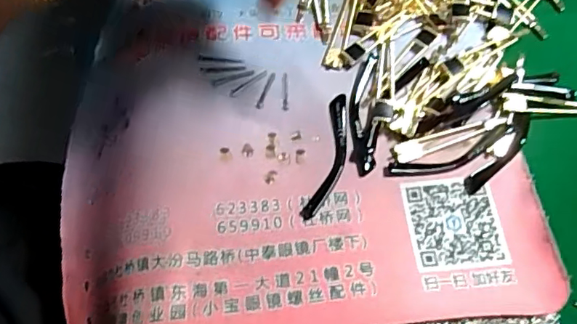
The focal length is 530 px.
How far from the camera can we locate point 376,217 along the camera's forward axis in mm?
278

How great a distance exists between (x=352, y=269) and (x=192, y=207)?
9.0 centimetres

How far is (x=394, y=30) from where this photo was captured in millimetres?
318

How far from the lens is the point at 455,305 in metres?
0.252

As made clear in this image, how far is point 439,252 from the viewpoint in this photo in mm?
270

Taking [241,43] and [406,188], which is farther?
[241,43]

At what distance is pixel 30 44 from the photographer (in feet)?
4.102

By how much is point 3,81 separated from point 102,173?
3.647ft

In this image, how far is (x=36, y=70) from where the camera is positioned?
4.127ft

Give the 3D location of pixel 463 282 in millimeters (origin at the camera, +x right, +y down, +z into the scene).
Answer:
(88, 60, 262)

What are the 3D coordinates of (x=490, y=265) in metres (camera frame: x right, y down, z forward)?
(0.102, 0.053, 0.267)

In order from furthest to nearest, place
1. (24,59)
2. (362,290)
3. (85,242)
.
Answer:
(24,59) > (85,242) > (362,290)

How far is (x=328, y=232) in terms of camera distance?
27.4cm

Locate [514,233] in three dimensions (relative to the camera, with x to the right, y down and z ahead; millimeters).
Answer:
(117, 37, 273)

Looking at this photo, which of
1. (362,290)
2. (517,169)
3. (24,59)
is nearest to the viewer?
(362,290)

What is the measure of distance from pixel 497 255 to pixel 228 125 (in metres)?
0.158

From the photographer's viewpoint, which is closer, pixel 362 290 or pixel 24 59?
pixel 362 290

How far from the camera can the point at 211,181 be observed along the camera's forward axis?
0.939 feet

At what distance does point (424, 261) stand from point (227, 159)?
0.117 metres

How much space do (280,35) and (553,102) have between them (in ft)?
0.536

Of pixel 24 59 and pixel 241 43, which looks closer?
pixel 241 43

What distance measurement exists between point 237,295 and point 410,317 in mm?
84

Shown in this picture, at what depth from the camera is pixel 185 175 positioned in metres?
0.291
